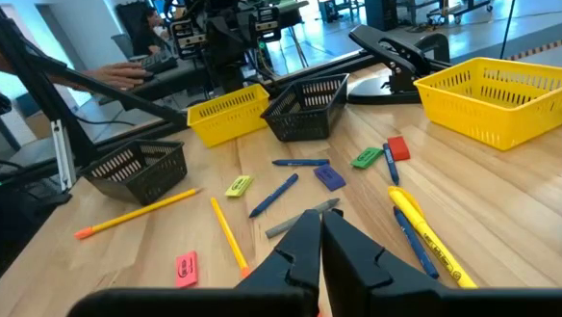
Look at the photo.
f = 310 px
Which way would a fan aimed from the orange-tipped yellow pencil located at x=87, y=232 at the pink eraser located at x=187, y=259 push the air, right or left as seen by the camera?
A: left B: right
B
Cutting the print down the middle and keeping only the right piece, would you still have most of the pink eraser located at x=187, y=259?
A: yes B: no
B
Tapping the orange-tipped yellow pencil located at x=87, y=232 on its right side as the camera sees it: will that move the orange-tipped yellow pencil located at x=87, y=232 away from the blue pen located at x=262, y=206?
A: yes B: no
A
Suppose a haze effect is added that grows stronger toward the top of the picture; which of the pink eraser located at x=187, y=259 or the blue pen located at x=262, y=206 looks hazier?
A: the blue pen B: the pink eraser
A
